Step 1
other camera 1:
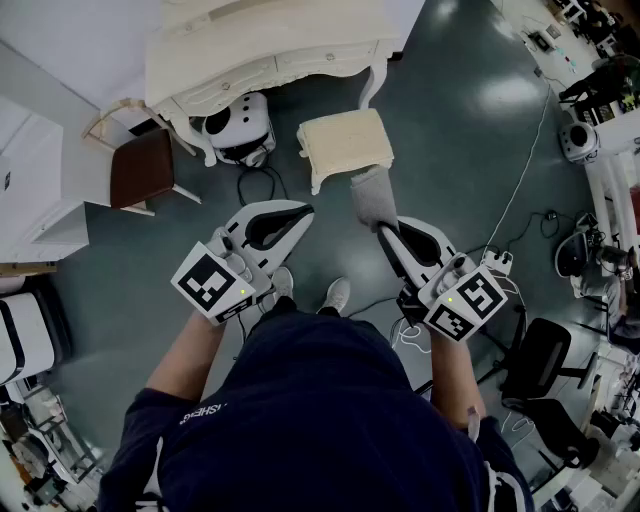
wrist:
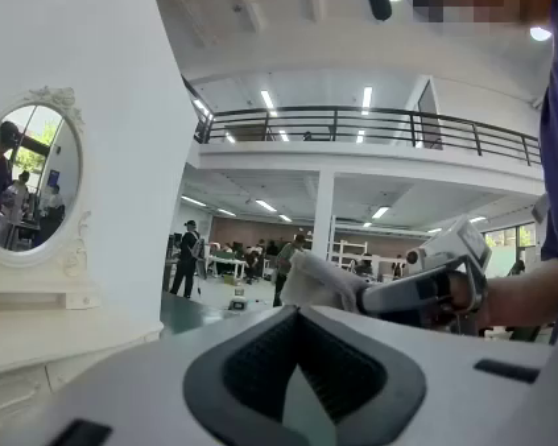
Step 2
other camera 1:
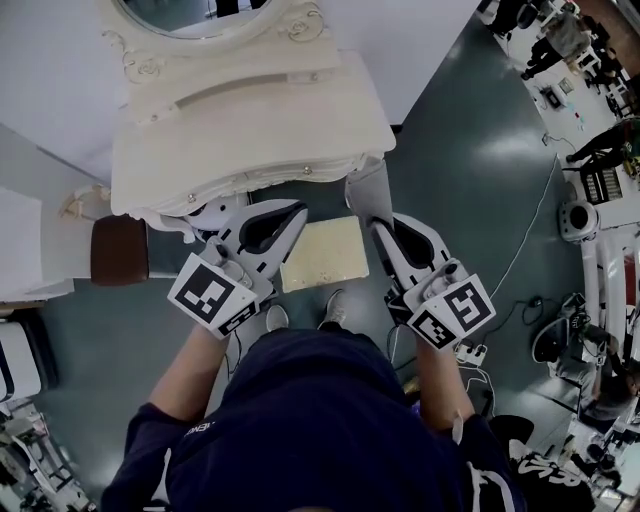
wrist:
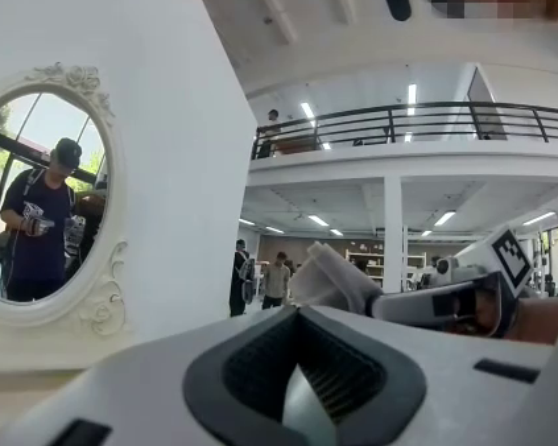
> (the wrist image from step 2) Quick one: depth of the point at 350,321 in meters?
0.09 m
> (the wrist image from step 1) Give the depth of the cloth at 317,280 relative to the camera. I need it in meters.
0.18 m
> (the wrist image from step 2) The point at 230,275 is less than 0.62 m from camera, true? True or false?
False
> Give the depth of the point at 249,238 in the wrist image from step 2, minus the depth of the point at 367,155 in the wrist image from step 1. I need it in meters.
3.23 m
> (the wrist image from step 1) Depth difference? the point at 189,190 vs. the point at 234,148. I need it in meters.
2.33 m
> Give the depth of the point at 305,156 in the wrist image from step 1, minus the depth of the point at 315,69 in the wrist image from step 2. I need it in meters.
-0.54 m
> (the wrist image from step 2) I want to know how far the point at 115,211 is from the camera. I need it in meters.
0.51 m
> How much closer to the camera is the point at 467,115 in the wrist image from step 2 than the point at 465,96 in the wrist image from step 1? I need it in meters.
0.67 m
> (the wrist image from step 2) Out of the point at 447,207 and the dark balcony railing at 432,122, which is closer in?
The dark balcony railing at 432,122
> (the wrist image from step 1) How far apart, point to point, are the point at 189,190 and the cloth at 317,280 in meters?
6.12 m
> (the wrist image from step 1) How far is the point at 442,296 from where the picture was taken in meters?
0.16 m
